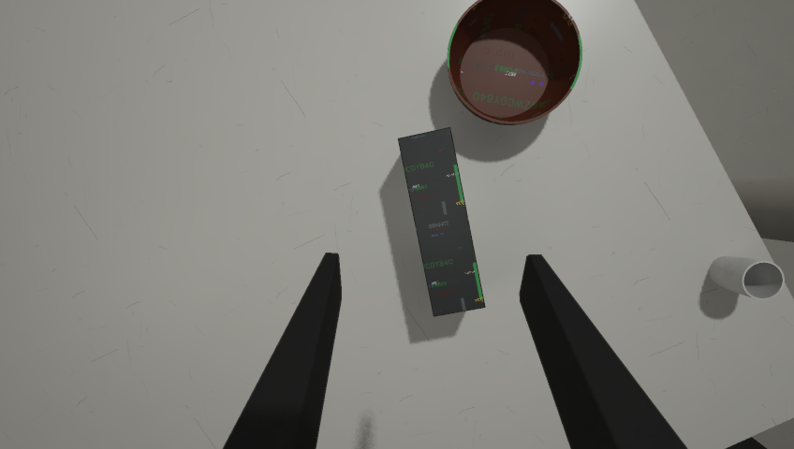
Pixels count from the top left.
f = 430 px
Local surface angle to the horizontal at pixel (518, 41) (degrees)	0 deg
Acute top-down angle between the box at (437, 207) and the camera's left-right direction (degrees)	79 deg
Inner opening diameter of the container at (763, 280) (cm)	2.8 centimeters
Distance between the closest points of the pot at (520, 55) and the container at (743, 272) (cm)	19.0 centimeters
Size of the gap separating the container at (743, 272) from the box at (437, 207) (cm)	19.7 centimeters
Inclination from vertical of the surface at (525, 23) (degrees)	22 deg
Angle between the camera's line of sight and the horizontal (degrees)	84 deg
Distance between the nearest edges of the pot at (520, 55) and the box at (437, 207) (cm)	2.3 centimeters
